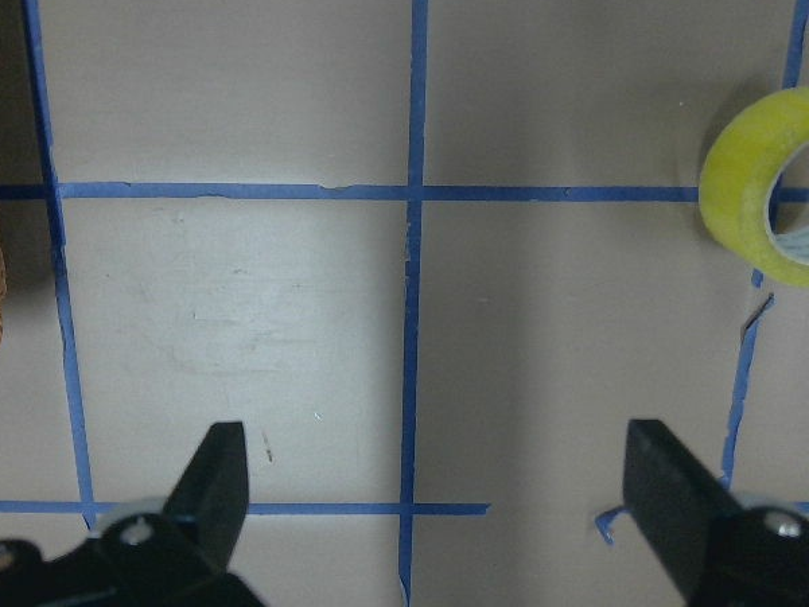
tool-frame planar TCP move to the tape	right: 0.195m, then up: 0.065m
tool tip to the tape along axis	0.235m
